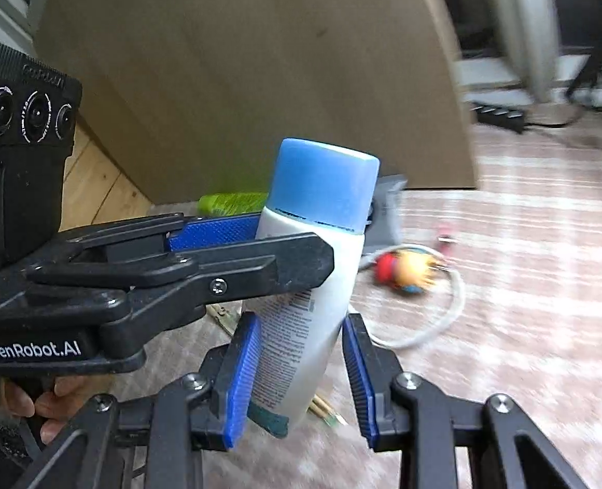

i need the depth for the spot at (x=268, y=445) ~21.9 cm.
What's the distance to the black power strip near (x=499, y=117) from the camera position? ~23.0 cm.
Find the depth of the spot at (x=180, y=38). ~21.7 cm.
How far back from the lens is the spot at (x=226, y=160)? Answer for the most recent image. ~34.4 cm.
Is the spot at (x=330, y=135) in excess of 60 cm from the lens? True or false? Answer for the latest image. False.
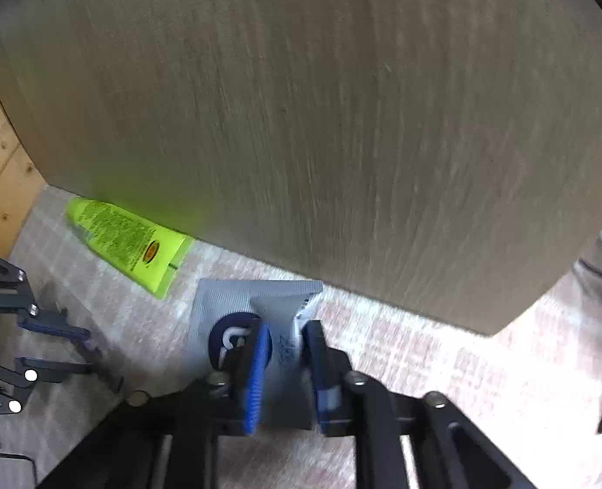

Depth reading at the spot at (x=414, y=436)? ~6.1 cm.
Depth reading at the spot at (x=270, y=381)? ~11.5 cm.
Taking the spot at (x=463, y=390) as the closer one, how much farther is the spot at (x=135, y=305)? ~5.7 cm.
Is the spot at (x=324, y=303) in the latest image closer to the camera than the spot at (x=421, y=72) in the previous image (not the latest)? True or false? True.
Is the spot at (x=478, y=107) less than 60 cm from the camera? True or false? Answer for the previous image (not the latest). True.
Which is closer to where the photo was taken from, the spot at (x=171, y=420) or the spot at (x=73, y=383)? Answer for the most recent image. The spot at (x=171, y=420).
